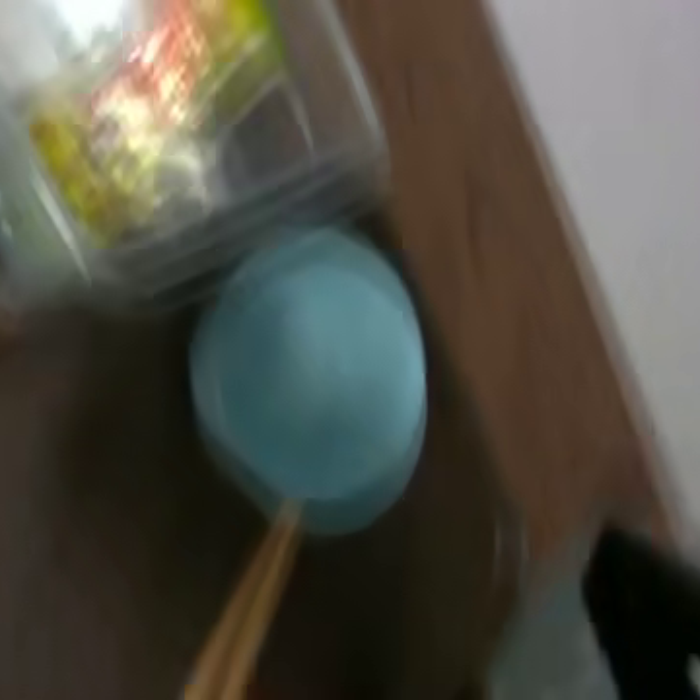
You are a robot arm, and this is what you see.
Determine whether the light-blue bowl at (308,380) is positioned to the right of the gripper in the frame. Yes
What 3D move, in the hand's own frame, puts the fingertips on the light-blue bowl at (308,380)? 1.5 cm right, then 5.9 cm down, then 17.8 cm forward
